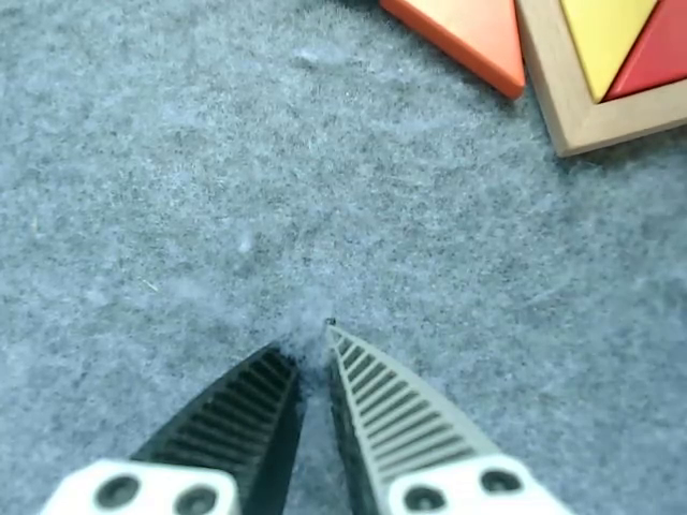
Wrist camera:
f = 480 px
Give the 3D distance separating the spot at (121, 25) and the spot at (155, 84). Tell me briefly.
About 2.2 cm, straight-line.
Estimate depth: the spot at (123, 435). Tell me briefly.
Somewhere near 13.4 cm.
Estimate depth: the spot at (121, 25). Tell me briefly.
Estimated at 14.7 cm.
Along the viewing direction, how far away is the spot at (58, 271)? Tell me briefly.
Approximately 14.1 cm.
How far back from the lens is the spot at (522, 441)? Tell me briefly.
Estimated at 12.5 cm.
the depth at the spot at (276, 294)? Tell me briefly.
Around 13.4 cm.
